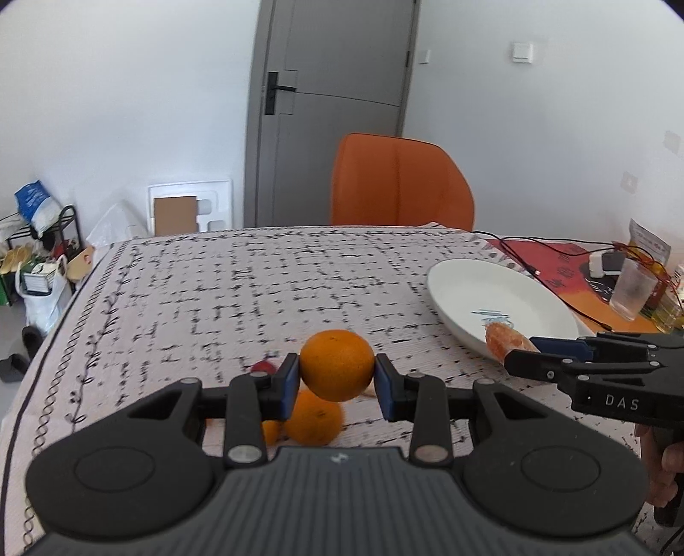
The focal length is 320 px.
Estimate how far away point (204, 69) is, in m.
1.201
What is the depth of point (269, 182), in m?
1.622
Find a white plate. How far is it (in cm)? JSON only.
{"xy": [473, 294], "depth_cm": 39.5}
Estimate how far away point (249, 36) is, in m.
1.172
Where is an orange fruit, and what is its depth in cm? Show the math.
Location: (336, 359)
Edge pixels: (336, 329), (336, 401)
Span in pixels = 401 - 329 = 72 px
True span ≈ 3.3 cm
Depth = focal length * true span / span in pixels = 320 * 3.3 / 72 = 14.7 cm
